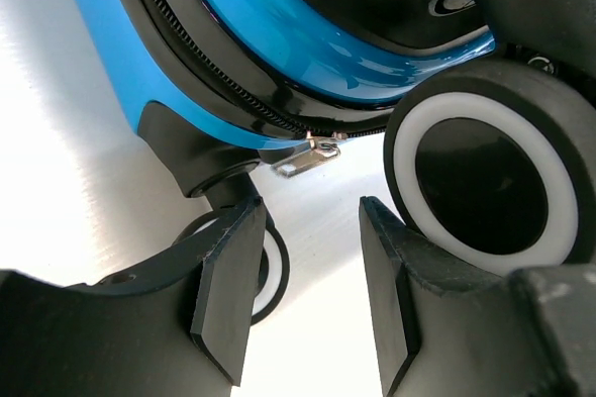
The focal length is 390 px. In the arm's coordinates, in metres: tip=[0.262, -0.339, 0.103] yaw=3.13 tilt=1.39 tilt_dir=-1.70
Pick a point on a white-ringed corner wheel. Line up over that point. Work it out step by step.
White-ringed corner wheel: pixel (495, 175)
Where the gripper would land: (304, 202)
Offset right in the picture: about 0.000 m
Offset up in the picture: about -0.020 m (measured parallel to the ground, though from here the point appears above the landing spot)
Picture right, in the arm's axes = (cos(yaw), sin(yaw)) = (cos(3.13), sin(3.13)) = (-1.000, 0.012)
Picture up, in the arm's axes = (-sin(yaw), cos(yaw)) = (-0.012, -1.000)
Move = offset right * picture right + offset up * picture up = 0.000 * (-1.000, 0.012) + (-0.020) * (-0.012, -1.000) = (0.000, 0.020) m
Target = tip + move = (0.262, -0.339) + (0.000, 0.020) = (0.262, -0.319) m
Length of the move = sqrt(0.000^2 + 0.020^2) = 0.02000 m
Lined up before moving (within 0.02 m)? 0.02000 >= 0.02, so no
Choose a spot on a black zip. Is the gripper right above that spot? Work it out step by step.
Black zip: pixel (204, 61)
Where the gripper would land: (304, 202)
Offset right in the picture: about -0.050 m
Offset up in the picture: about 0.026 m
Picture right, in the arm's axes = (cos(yaw), sin(yaw)) = (cos(3.13), sin(3.13)) = (-1.000, 0.012)
Picture up, in the arm's axes = (-sin(yaw), cos(yaw)) = (-0.012, -1.000)
Move = offset right * picture right + offset up * picture up = -0.050 * (-1.000, 0.012) + 0.026 * (-0.012, -1.000) = (0.050, -0.027) m
Target = tip + move = (0.262, -0.339) + (0.050, -0.027) = (0.312, -0.366) m
Length of the move = sqrt(0.050^2 + (-0.027)^2) = 0.057 m
Lined up (within 0.02 m)? 0.057 >= 0.02, so no
